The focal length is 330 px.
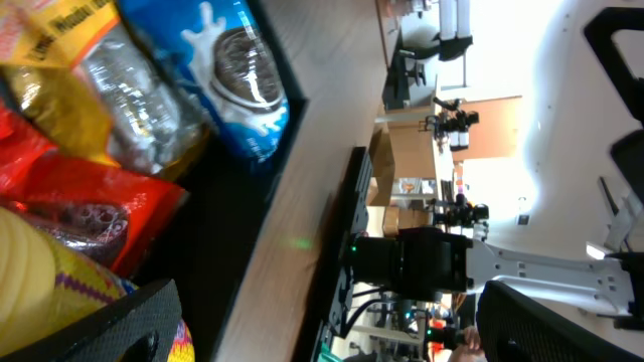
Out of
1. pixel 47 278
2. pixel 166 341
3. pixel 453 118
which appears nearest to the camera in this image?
pixel 47 278

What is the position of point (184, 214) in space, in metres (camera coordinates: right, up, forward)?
(-0.073, -0.018, 0.171)

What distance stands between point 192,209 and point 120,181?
4.5 centimetres

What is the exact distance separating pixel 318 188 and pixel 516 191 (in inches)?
160.23

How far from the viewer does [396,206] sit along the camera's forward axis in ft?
11.941

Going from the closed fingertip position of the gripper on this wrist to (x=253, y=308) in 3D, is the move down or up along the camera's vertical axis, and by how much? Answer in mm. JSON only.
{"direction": "down", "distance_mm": 79}

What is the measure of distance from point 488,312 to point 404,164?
10.939 feet

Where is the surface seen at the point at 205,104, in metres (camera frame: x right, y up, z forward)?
(-0.054, 0.035, 0.147)

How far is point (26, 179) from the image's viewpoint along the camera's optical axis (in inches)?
4.28

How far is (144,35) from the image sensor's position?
0.121 m

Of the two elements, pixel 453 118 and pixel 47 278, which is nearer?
pixel 47 278

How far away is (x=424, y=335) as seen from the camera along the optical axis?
139.9 cm

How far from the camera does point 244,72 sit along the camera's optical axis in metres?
0.141

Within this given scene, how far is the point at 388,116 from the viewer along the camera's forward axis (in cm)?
322.5

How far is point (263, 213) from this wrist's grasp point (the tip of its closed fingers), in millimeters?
74

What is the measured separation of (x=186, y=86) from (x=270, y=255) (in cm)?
20.9

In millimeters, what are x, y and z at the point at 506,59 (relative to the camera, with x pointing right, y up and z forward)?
(1797, 1199, 3204)

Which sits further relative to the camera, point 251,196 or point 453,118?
point 453,118

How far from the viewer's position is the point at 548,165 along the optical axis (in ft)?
11.521

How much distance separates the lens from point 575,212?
3.505m

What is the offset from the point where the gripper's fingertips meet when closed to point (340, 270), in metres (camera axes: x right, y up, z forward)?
(0.021, -0.080, 0.319)

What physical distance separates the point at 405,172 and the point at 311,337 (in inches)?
123.46

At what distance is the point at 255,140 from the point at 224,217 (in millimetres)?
42

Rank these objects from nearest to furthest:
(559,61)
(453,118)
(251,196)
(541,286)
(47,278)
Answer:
(47,278) → (251,196) → (541,286) → (453,118) → (559,61)

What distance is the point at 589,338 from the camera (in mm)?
61

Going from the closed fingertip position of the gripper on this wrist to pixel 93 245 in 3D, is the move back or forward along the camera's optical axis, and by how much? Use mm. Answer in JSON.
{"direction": "forward", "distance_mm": 21}

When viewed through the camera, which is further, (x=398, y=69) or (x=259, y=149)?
(x=398, y=69)
